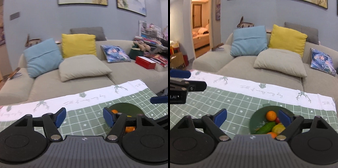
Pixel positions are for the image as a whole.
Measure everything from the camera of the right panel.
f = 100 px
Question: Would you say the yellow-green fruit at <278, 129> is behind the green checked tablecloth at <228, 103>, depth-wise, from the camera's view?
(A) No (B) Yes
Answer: (A)

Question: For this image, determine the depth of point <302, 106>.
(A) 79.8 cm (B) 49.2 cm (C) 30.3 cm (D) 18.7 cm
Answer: (B)

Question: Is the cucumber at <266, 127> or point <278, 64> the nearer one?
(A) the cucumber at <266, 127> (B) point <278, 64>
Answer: (A)

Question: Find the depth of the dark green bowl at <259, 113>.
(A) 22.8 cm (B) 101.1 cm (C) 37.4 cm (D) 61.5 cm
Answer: (C)

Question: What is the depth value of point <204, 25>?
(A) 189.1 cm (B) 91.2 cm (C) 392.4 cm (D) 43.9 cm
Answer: (C)

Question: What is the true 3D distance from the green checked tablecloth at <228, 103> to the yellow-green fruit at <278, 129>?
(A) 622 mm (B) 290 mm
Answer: (B)

